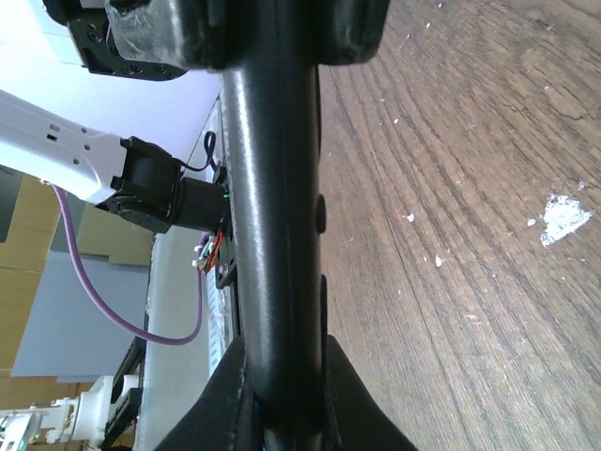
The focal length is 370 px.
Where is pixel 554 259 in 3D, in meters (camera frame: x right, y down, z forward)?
(0.099, 0.013, 0.141)

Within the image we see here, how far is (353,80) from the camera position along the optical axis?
29.0 cm

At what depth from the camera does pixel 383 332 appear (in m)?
0.210

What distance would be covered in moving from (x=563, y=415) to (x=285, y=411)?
0.392ft

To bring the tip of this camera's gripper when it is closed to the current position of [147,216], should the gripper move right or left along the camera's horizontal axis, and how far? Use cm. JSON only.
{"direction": "left", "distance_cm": 16.7}

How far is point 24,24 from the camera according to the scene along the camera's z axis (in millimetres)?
526

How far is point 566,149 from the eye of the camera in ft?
0.475

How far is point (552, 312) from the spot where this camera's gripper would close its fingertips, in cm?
10.4

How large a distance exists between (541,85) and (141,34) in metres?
0.164

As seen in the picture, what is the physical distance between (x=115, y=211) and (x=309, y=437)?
388mm

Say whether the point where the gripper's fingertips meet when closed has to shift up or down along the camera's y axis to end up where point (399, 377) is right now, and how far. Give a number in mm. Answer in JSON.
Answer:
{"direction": "down", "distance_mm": 46}

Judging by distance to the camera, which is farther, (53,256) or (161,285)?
(53,256)

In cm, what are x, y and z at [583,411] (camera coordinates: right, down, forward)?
(9.7, 6.3, 12.4)

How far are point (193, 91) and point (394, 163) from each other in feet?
1.806

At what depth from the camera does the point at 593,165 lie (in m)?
0.136

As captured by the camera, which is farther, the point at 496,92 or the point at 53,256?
the point at 53,256

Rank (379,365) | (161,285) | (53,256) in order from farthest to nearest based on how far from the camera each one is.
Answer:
(53,256) > (161,285) > (379,365)

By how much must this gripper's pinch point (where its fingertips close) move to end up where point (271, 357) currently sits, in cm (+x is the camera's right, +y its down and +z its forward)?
(-0.6, -1.2, -3.3)

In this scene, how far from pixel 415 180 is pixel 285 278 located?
0.173 m

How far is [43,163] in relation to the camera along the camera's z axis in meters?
0.334

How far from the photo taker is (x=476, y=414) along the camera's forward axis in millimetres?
155

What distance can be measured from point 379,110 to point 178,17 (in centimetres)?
23.2

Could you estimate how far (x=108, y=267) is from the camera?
11.112 feet

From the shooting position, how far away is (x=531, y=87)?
6.38 inches

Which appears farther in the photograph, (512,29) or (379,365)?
(379,365)

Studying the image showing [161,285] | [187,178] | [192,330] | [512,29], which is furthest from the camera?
[161,285]

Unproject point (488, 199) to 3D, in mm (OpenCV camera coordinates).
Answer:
(88, -12, 170)
